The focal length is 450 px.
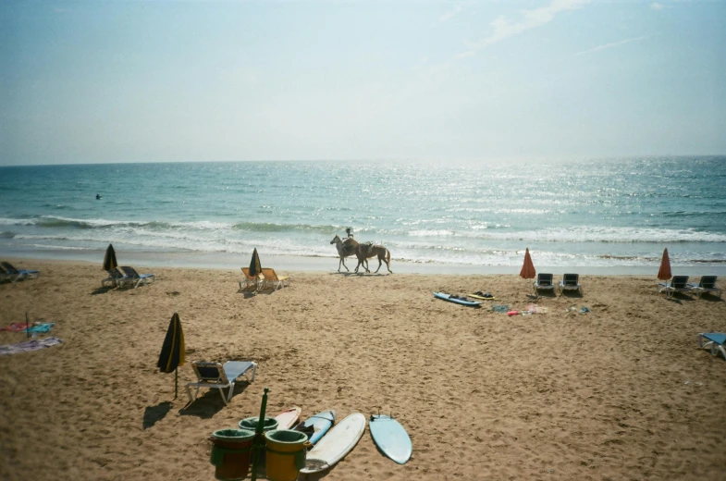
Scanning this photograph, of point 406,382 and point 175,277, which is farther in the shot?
point 175,277

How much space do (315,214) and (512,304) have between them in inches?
1158

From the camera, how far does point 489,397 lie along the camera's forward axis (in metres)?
7.52

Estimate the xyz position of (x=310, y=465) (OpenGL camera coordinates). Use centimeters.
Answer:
(-65, -279, -554)

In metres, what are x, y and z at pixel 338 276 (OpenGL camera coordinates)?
(-0.99, -1.41, -17.73)

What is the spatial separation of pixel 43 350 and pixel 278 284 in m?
7.05

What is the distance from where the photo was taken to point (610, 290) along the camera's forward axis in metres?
14.6

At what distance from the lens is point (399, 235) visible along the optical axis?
102 feet

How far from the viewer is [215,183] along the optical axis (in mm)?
74125

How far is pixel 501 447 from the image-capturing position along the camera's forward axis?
20.1 feet

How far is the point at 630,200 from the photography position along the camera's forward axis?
47.1 m

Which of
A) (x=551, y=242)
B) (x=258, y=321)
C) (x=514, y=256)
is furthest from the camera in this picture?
(x=551, y=242)

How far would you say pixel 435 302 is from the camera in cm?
1331

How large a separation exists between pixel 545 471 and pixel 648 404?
2795 mm

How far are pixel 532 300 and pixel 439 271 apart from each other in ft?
20.5

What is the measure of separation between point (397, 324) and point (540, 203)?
39.1 meters

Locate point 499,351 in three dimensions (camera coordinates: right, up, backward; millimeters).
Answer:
(2911, -2370, -9508)

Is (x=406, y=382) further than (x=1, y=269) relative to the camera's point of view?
No

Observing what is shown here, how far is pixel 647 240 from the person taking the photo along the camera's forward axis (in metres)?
26.7

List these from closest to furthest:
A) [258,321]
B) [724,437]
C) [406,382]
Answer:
1. [724,437]
2. [406,382]
3. [258,321]

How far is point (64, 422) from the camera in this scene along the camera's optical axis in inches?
255

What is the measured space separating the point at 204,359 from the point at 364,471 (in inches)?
182

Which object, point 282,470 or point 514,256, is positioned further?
point 514,256
